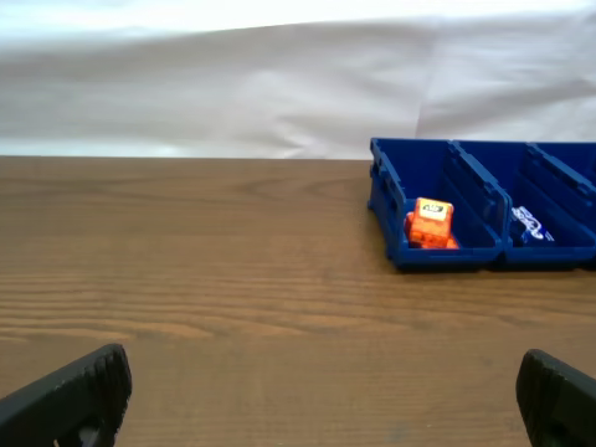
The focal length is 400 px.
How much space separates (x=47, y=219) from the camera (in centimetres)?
45.8

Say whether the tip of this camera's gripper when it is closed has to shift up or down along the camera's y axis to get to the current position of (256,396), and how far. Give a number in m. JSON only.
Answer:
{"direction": "down", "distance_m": 0.082}

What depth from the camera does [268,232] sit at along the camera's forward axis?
446mm

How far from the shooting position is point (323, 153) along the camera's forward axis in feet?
2.012

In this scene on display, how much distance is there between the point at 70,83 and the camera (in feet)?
1.813

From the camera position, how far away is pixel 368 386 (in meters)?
0.282

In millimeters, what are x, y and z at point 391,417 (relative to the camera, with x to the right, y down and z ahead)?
(62, 129, 263)

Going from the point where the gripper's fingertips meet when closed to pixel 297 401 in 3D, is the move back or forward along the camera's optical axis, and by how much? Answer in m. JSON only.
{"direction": "forward", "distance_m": 0.176}

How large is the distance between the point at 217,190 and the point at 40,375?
0.292 metres

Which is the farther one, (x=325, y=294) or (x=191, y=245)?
(x=191, y=245)

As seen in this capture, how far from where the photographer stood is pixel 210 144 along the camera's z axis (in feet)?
1.981

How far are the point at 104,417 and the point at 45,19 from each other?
581 millimetres

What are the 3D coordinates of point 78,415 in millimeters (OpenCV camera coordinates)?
(-45, 40, 85)

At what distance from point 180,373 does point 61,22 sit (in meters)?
0.472

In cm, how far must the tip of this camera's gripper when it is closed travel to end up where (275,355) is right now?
22.0

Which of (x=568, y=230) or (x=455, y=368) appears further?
(x=568, y=230)

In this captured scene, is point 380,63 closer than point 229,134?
Yes

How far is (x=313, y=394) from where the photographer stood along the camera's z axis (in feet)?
0.909

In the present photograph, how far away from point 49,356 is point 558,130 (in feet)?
2.300

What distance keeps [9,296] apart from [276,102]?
0.384 metres

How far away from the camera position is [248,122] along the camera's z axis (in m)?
0.584

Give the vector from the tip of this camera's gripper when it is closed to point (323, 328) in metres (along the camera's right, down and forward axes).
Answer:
(0.017, 0.050, 0.232)

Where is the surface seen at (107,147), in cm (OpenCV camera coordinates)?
(-28.0, -11.2, 60.3)

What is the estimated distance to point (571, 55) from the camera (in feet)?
1.763

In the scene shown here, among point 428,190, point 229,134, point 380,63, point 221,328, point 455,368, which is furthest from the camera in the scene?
point 229,134

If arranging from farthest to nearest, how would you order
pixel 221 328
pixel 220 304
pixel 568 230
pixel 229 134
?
pixel 229 134, pixel 568 230, pixel 220 304, pixel 221 328

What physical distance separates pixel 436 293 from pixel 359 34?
348 millimetres
